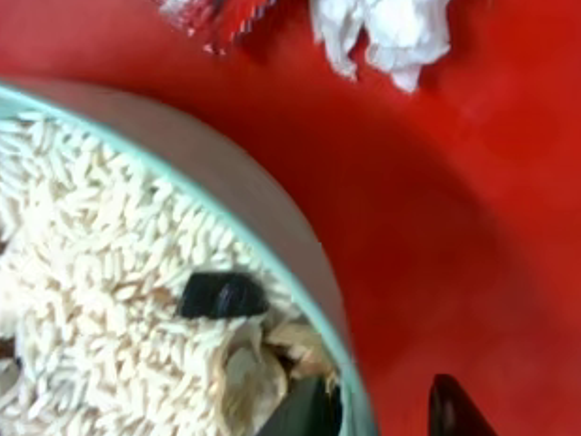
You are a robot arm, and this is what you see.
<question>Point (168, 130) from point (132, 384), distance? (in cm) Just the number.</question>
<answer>5.2</answer>
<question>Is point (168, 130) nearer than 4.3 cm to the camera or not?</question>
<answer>No</answer>
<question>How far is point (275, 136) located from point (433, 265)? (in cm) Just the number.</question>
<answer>4.0</answer>
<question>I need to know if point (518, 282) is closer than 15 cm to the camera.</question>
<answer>Yes</answer>
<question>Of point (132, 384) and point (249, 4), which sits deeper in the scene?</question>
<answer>point (132, 384)</answer>
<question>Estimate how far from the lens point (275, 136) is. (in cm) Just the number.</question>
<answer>11.6</answer>
